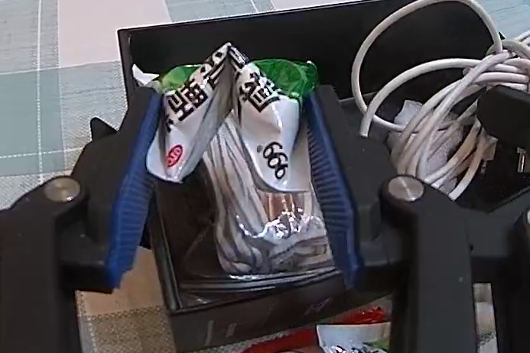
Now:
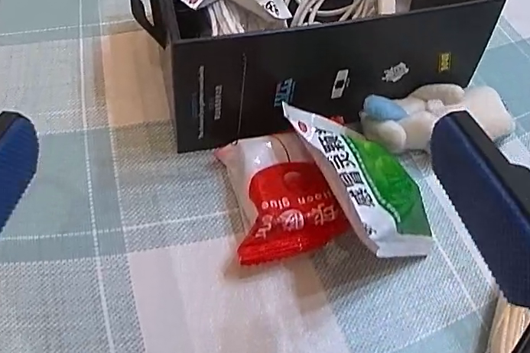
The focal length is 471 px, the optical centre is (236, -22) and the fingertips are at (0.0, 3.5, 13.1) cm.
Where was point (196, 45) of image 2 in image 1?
[206, 311]
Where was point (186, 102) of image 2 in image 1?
[189, 334]
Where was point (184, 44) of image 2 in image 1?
[189, 312]
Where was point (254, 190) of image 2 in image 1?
out of view
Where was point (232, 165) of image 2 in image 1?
out of view
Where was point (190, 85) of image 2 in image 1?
[194, 329]
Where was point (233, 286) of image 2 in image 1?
out of view
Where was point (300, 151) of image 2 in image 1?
out of view
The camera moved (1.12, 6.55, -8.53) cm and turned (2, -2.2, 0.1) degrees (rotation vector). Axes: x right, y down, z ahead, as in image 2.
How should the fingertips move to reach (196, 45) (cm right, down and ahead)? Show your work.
Match in image 1: (206, 311)
Lens distortion: too large to triangulate
Depth ≈ 18.5 cm
Right of the camera = (x − centre x) × depth / focal length = (196 − 236) × 18.5 / 471 = -1.6 cm
Down from the camera = (y − centre y) × depth / focal length = (45 − (-22)) × 18.5 / 471 = 2.6 cm
Offset = (right, down, depth) − fingertips = (-1.6, 2.6, 18.5) − (0.0, 3.5, 13.1) = (-1.6, -0.9, 5.4) cm
Between the fingers? no
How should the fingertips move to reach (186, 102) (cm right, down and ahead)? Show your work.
Match in image 1: (189, 334)
Lens distortion: too large to triangulate
Depth ≈ 20.1 cm
Right of the camera = (x − centre x) × depth / focal length = (186 − 236) × 20.1 / 471 = -2.1 cm
Down from the camera = (y − centre y) × depth / focal length = (102 − (-22)) × 20.1 / 471 = 5.3 cm
Offset = (right, down, depth) − fingertips = (-2.1, 5.3, 20.1) − (0.0, 3.5, 13.1) = (-2.1, 1.8, 7.0) cm
Between the fingers? no
